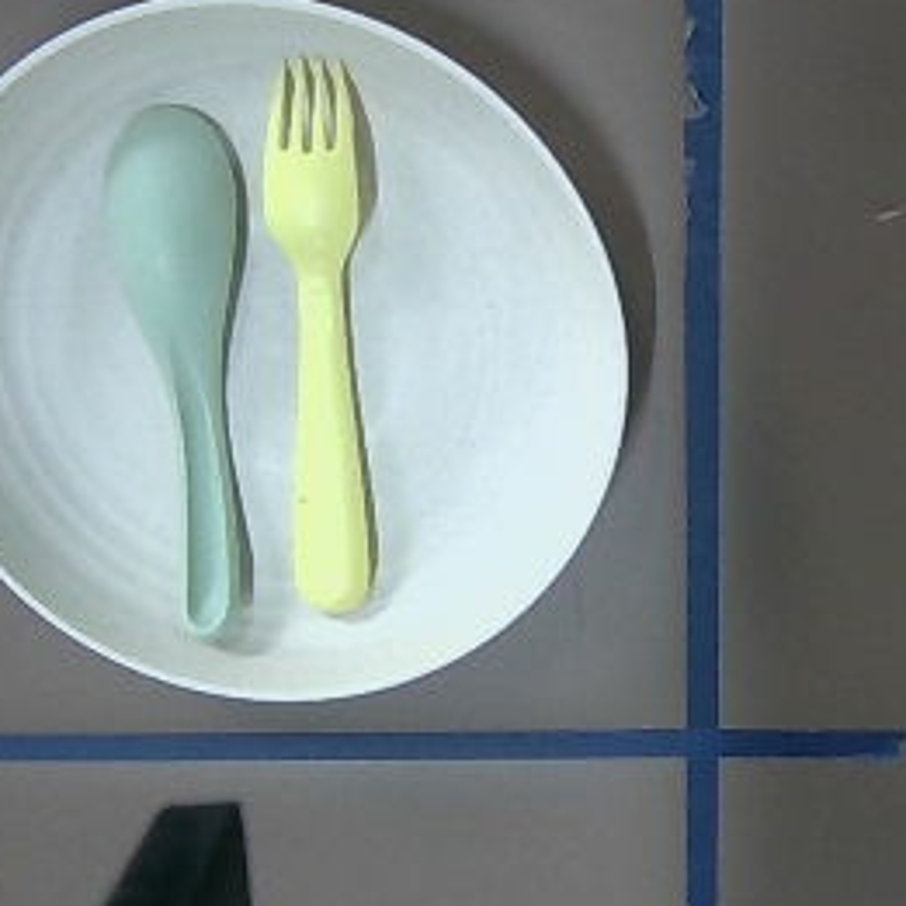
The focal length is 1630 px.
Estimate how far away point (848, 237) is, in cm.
44.3
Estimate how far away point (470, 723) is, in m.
0.498
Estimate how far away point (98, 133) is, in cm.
44.2
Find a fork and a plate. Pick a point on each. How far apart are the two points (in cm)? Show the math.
Fork: pixel (314, 178), depth ≈ 42.9 cm
Plate: pixel (491, 324), depth ≈ 45.5 cm
Gap across the image ≈ 5.8 cm
Depth gap = 45.5 - 42.9 = 2.6 cm
Total distance = √(gap across the image² + depth gap²) = √(5.8² + 2.6²) = 6.4 cm
